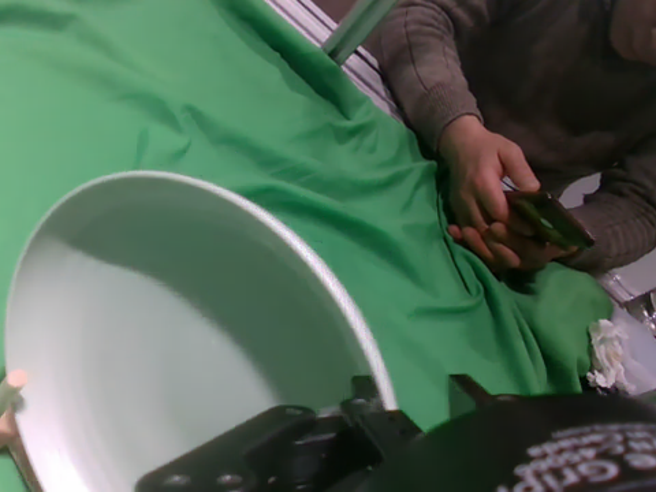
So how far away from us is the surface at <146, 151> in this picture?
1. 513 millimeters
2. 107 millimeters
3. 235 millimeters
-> 1
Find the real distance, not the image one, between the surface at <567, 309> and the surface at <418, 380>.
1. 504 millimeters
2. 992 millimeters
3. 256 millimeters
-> 3
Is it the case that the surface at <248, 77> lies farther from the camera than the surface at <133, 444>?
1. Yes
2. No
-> 1
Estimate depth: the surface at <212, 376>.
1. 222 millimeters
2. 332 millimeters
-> 1
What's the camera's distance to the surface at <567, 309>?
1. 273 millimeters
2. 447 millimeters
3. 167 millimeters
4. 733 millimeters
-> 4
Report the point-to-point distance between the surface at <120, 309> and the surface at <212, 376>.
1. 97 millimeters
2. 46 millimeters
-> 2
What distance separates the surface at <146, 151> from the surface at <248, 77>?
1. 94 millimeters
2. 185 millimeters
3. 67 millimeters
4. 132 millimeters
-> 2
